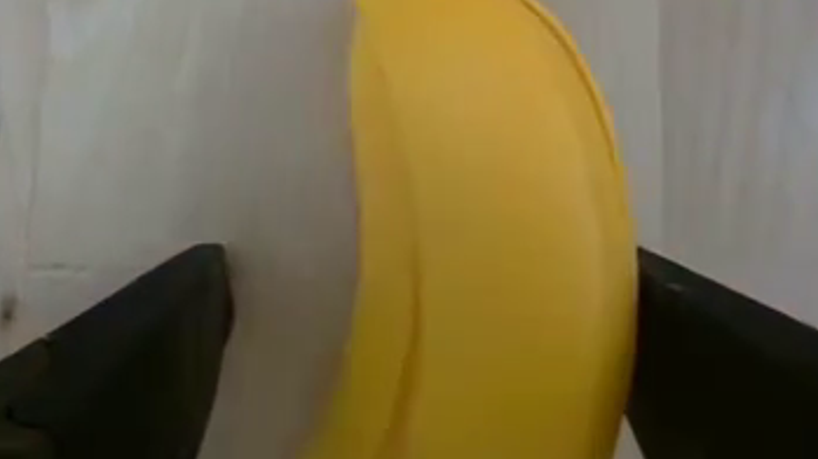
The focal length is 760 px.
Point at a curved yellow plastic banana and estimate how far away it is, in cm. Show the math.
Position in the image: (476, 256)
Opposite edges: (359, 250), (636, 288)
Size in the image = √((636 − 359)² + (288 − 250)²) = 280 px
Physical size ≈ 3.3 cm
Depth = focal length × physical size / size in the image = 760 × 3.3 / 280 = 9.0 cm
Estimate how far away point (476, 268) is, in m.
0.088
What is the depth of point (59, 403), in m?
0.061
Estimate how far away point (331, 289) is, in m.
0.104
